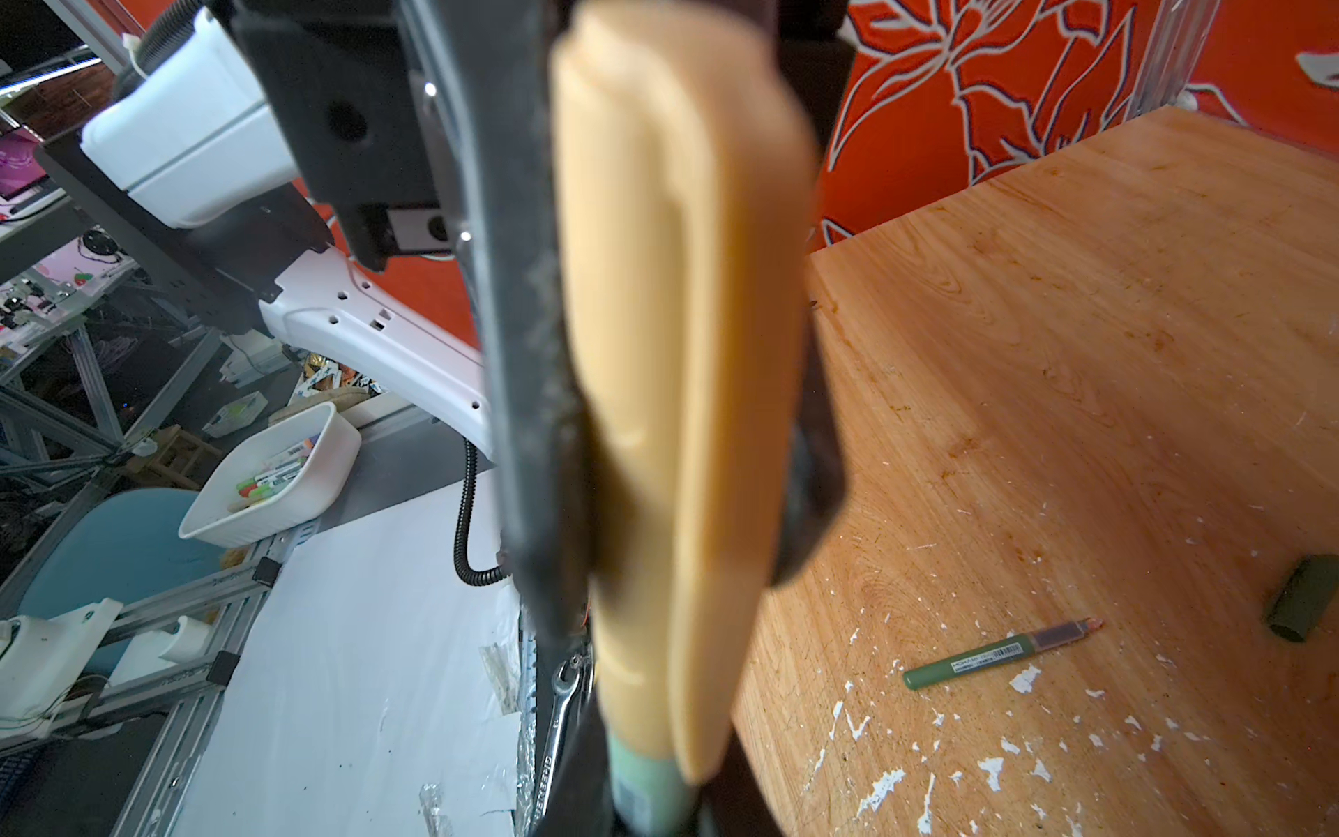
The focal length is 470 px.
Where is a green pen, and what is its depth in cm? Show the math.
Location: (1020, 646)
Endpoints: (904, 680), (1102, 623)
Size in pixels = √((1102 − 904)² + (680 − 623)²) = 206 px
Physical size ≈ 12.6 cm
Depth = focal length × physical size / size in pixels = 470 × 12.6 / 206 = 28.7 cm
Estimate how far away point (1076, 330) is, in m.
0.43
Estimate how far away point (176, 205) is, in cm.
24.8
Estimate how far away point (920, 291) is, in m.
0.52
